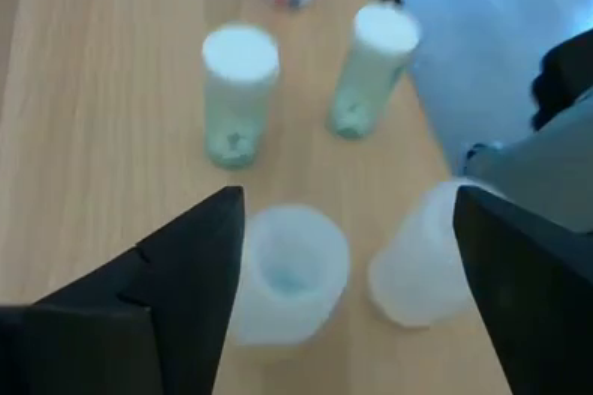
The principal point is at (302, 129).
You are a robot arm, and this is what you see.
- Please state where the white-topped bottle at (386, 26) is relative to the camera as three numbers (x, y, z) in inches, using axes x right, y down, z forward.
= (1.3, -1.6, 7.5)
